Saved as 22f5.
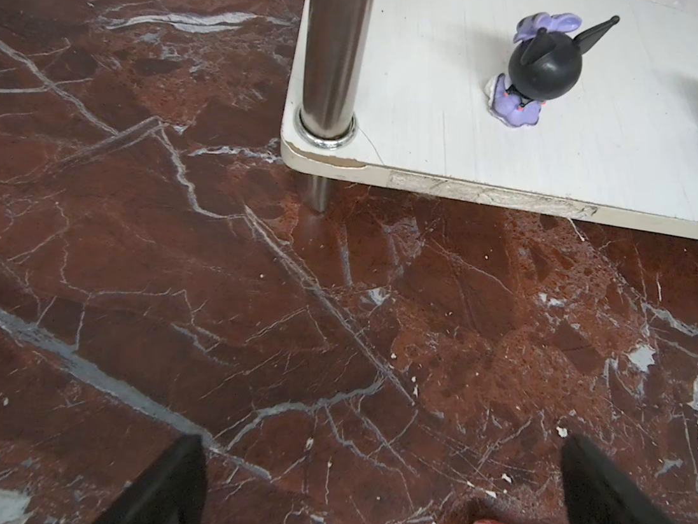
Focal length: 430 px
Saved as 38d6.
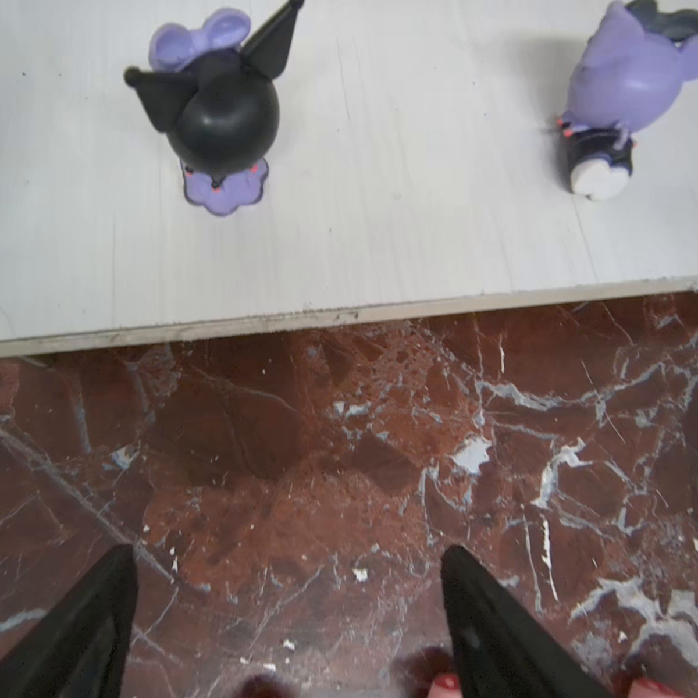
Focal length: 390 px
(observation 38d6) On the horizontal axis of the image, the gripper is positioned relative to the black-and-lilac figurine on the right.
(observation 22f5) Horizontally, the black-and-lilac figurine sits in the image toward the right.
